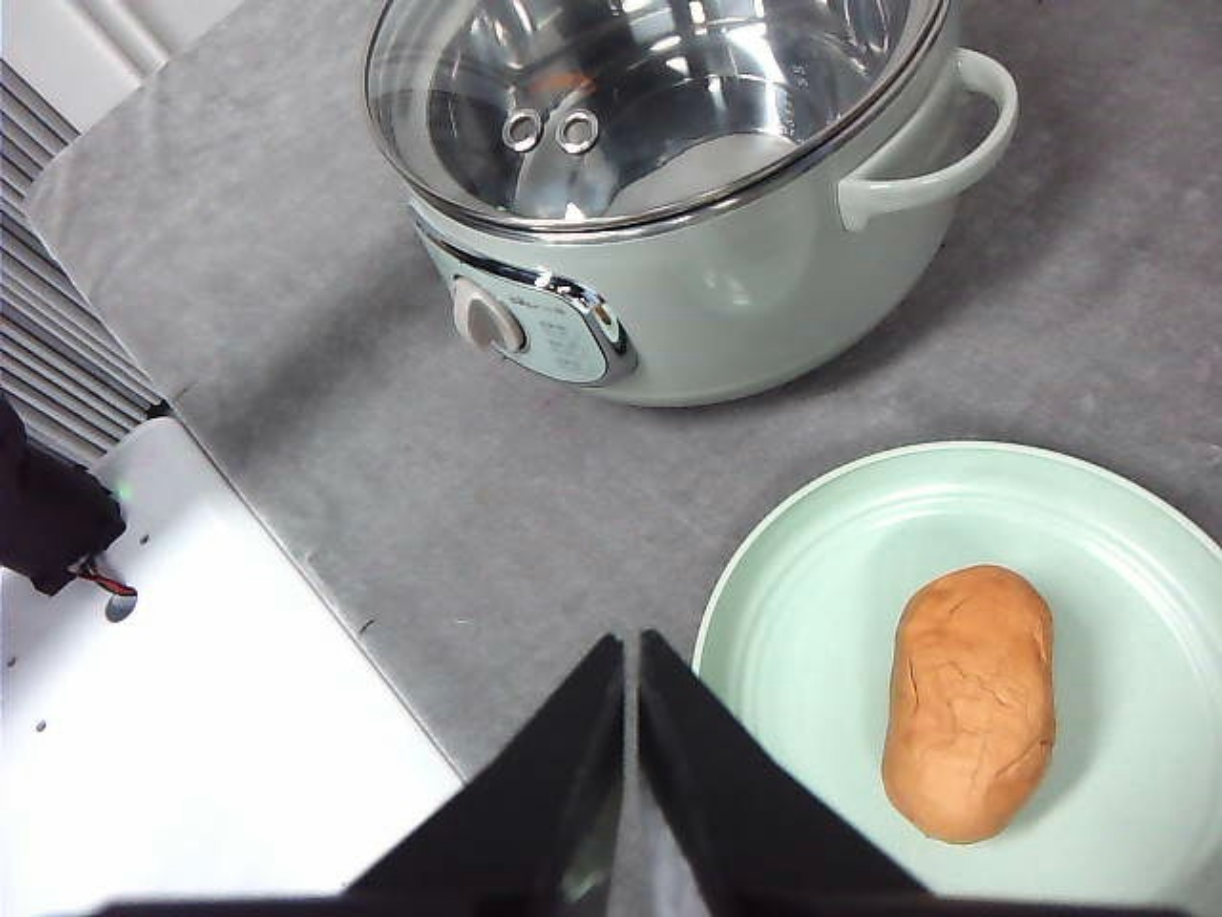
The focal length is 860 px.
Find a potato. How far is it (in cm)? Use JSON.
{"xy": [972, 702], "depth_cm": 27.4}
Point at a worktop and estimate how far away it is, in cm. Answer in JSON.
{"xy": [289, 287], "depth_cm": 54.9}
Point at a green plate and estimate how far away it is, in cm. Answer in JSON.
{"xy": [821, 612], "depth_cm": 34.9}
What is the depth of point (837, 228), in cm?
32.1
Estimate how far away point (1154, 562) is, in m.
0.32
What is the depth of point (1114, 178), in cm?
41.2
